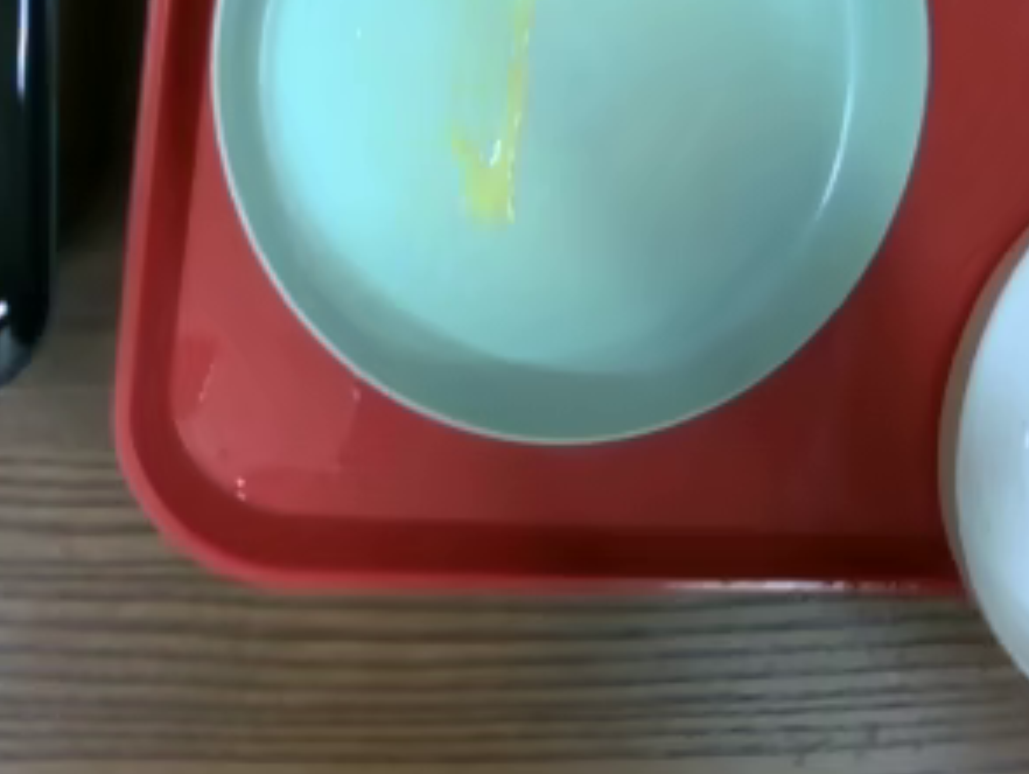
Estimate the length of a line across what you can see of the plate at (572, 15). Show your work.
Real span ≈ 18.4 cm
Edge pixels: (215, 57), (925, 57)
Span in the image = 925 - 215 = 710 px
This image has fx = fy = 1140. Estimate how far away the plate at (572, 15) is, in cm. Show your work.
Distance from the camera = focal length × real span / span in the image = 1140 × 18.4 / 710 = 29.5 cm
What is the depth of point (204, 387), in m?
0.286
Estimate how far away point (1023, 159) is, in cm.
33.8
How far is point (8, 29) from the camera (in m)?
0.255
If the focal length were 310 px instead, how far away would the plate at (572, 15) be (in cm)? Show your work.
Distance from the camera = focal length × real span / span in the image = 310 × 18.4 / 710 = 8.0 cm
